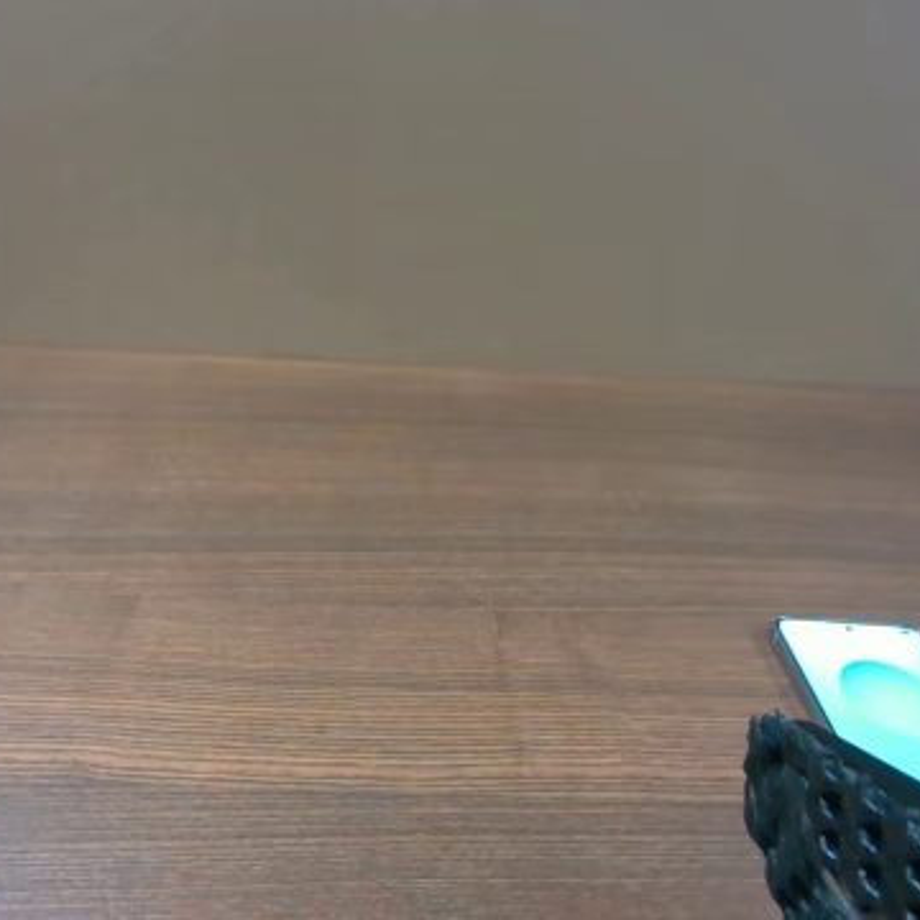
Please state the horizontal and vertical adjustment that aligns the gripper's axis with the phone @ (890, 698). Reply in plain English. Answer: In the end effector's frame, pointing the fingers straight at the phone @ (890, 698) calls for a shift of 0.215 m to the right and 0.168 m down.
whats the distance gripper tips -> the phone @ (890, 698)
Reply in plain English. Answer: The phone @ (890, 698) is located 0.335 m from the end effector's fingertips.
